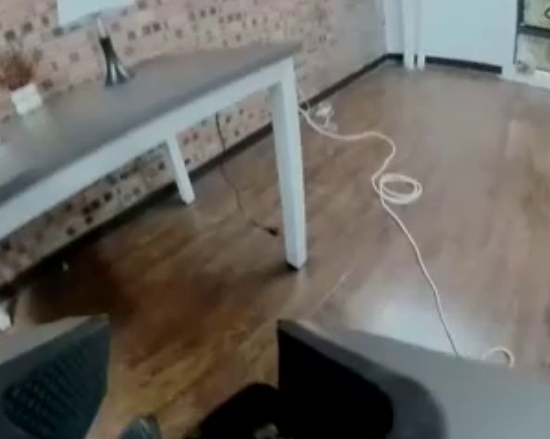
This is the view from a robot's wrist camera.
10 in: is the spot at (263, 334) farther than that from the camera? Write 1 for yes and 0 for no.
1

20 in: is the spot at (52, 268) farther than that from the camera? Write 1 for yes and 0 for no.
1

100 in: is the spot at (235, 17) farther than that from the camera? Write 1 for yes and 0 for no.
0

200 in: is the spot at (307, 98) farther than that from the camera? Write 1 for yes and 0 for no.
0

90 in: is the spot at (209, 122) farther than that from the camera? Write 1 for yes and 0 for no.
0

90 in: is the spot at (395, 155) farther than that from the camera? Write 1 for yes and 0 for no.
0

